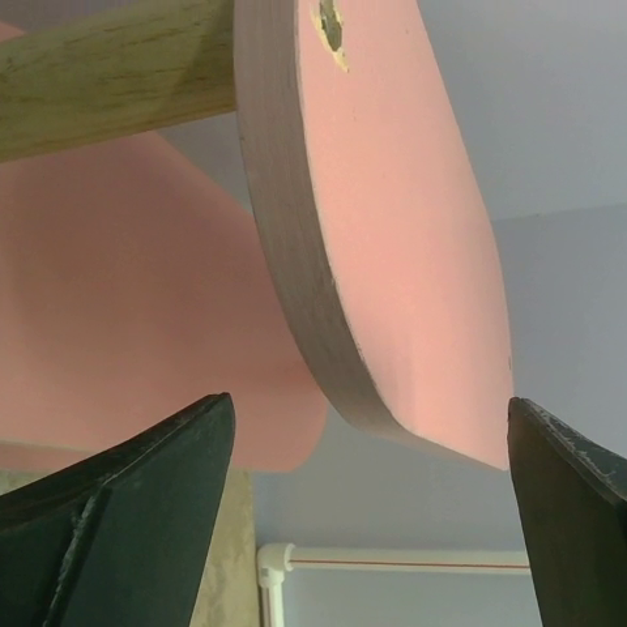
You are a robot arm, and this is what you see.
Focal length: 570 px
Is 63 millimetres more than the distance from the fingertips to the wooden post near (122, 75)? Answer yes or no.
no
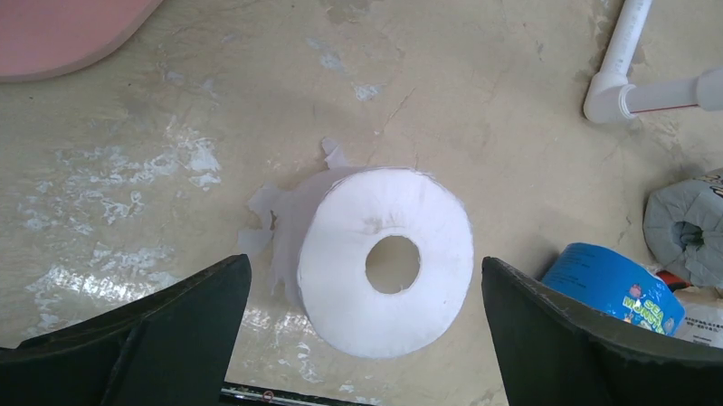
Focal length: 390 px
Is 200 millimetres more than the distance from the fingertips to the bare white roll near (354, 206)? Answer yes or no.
yes
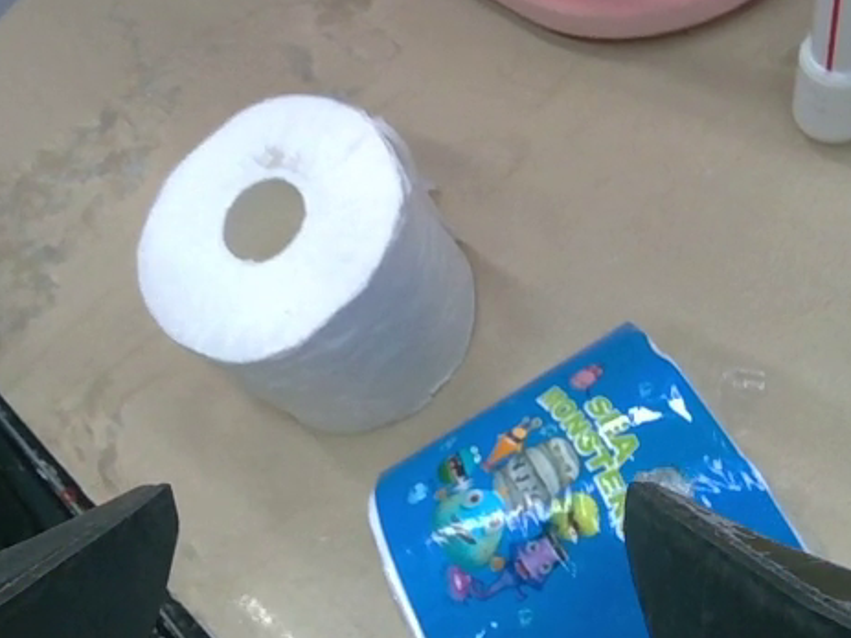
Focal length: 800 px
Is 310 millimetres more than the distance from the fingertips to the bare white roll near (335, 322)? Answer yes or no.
yes
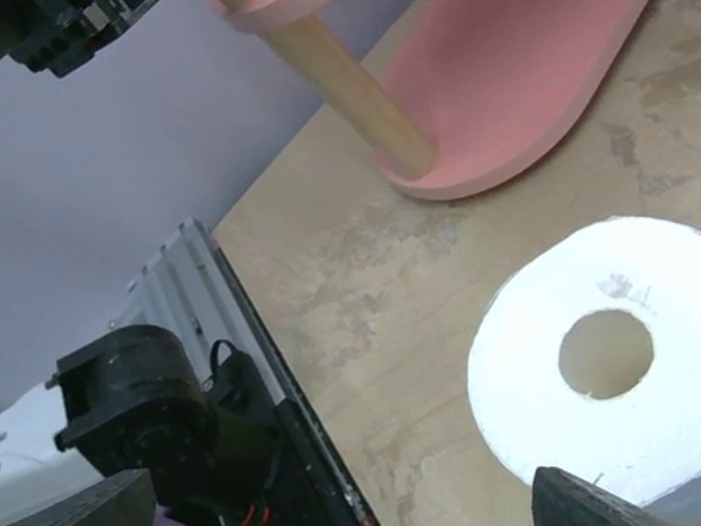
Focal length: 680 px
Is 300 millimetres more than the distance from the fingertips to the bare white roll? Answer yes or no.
yes
